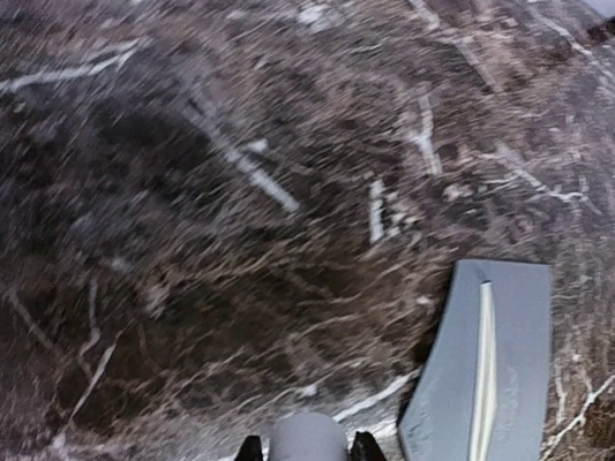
Q: what is distance of point (559, 416) to the camera
A: The camera is 29.6 centimetres from point (559, 416).
Q: How much further from the camera does point (511, 126) appear to be than point (65, 359)?
A: Point (511, 126) is 15.8 centimetres farther back.
Q: Can you tell how far point (579, 284) is from the camera?
A: 33.2 centimetres.
